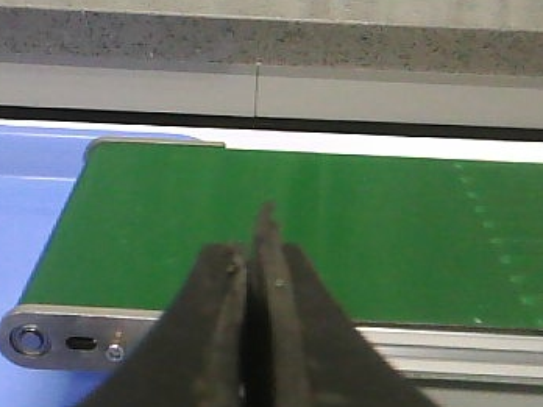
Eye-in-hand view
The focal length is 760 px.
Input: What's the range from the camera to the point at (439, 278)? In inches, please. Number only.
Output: 13.3
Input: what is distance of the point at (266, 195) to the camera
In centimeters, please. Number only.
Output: 39.3
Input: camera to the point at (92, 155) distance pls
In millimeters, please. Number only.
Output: 419
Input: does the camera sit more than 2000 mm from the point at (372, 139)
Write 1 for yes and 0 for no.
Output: 0
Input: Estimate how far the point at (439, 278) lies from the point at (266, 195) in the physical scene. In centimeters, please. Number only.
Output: 10.0
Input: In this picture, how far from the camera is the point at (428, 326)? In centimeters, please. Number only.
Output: 31.1
